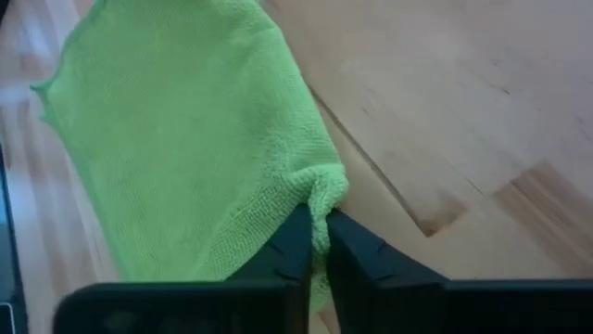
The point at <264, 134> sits 130 mm from the camera.
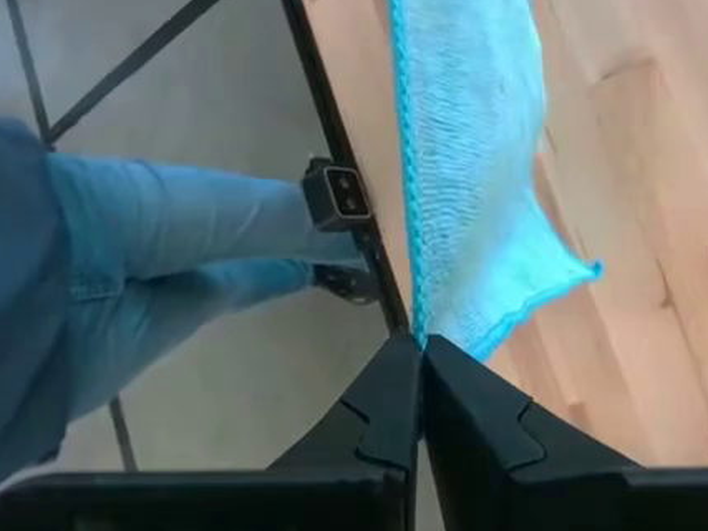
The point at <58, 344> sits 693 mm from the camera.
